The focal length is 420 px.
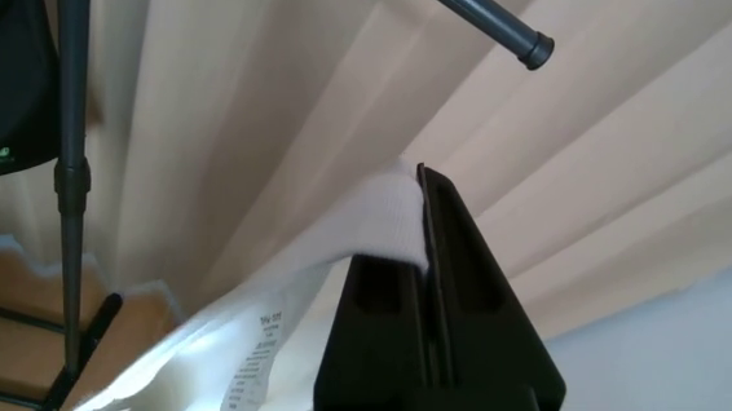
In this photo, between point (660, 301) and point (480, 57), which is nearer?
point (480, 57)

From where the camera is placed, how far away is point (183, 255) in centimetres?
107.3

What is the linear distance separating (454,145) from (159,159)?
0.535 metres

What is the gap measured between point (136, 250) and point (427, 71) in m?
0.864

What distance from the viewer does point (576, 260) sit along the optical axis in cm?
81.0

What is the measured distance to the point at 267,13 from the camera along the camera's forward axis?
1.874 feet

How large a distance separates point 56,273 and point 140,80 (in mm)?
825

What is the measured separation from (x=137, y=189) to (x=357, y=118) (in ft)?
1.610

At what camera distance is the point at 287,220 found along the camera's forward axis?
35.78 inches

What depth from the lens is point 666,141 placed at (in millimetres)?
599

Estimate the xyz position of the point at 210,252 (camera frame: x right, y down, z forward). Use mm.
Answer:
(-382, 116, 1043)

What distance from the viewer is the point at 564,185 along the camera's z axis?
0.687m

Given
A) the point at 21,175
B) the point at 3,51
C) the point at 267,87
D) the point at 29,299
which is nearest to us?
the point at 3,51

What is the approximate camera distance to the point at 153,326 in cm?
121.4

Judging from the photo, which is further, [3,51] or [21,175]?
[21,175]

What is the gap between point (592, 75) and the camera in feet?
1.780

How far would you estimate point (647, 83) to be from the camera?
538mm

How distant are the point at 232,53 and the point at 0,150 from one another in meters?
0.336

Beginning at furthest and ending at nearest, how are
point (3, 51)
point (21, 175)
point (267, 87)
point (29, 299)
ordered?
point (29, 299)
point (21, 175)
point (267, 87)
point (3, 51)

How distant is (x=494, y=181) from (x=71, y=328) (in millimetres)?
860

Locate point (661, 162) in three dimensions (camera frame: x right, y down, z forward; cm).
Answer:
(46.0, -6.7, 62.6)

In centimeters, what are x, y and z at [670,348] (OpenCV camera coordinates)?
(56.6, 26.6, 75.1)
